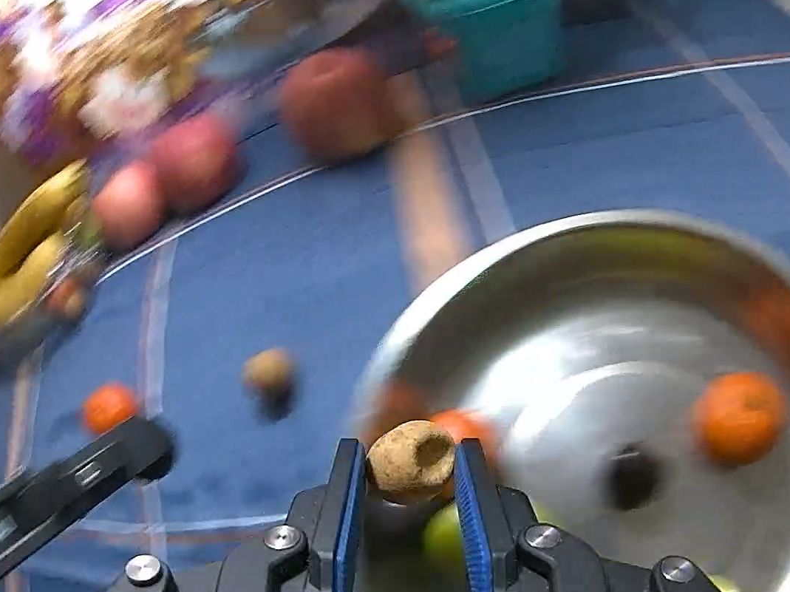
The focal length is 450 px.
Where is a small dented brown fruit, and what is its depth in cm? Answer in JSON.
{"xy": [412, 460], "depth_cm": 12.1}
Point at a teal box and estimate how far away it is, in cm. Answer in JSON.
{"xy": [502, 23], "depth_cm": 22.3}
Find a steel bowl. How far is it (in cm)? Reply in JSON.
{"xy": [584, 332], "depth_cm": 19.6}
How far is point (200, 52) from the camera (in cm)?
28.2
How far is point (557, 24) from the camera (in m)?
0.236
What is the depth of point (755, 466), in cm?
14.7
